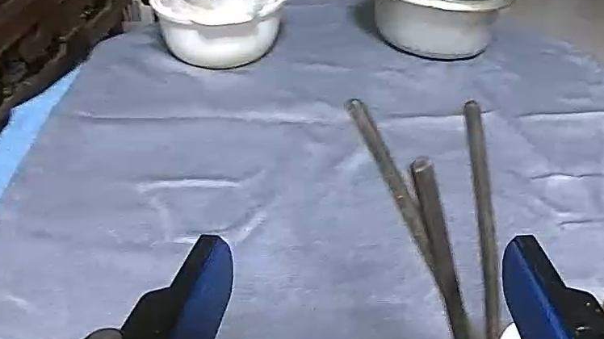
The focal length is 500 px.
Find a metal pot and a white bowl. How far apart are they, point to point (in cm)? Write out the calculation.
Metal pot: at (438, 4), depth ≈ 60.8 cm
White bowl: at (200, 44), depth ≈ 57.5 cm
Difference across the image ≈ 29.6 cm
Depth difference = 60.8 − 57.5 = 3.3 cm
Distance = √(difference across the image² + depth difference²) = √(29.6² + 3.3²) = 29.8 cm
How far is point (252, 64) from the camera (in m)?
0.624
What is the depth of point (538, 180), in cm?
47.9
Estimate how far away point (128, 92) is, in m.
0.545
